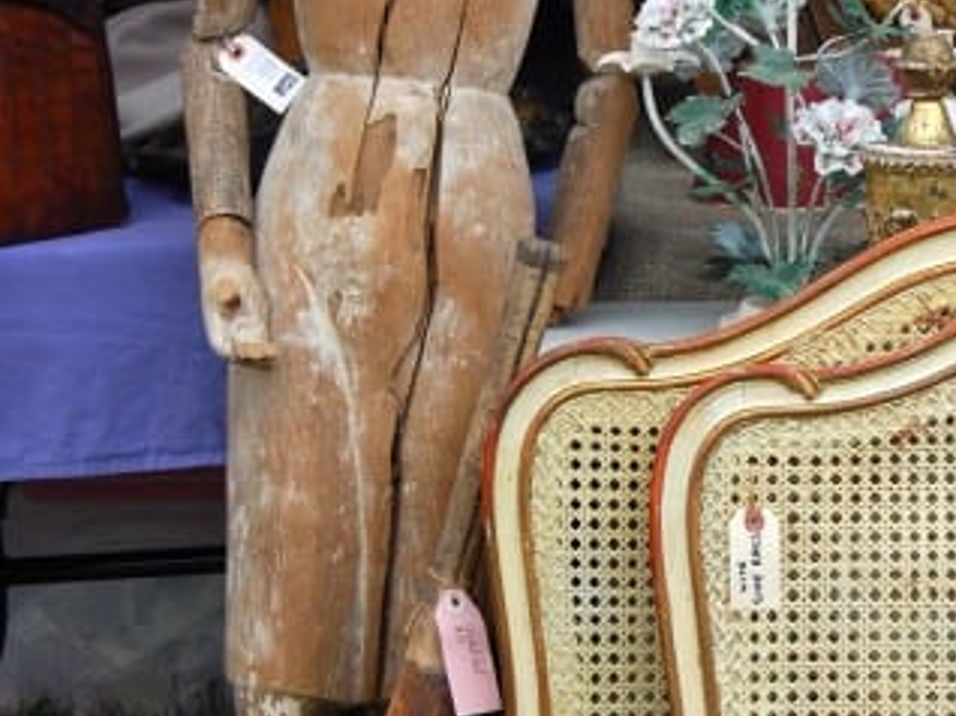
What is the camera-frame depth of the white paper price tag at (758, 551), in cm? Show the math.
Edge pixels: (755, 503), (755, 613)
Physical size across the line of sight ~ 8.6 cm
Apparent size = 613 - 503 = 110 px
Focal length ~ 3210 px
Distance = focal length * physical size / apparent size = 3210 * 8.6 / 110 = 251.0 cm
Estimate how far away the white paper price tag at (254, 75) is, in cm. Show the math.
Edge pixels: (223, 43), (295, 101)
Physical size across the line of sight ~ 8.7 cm
Apparent size = sqrt((295 - 223)**2 + (101 - 43)**2) = 92 px
Distance = focal length * physical size / apparent size = 3210 * 8.7 / 92 = 303.6 cm
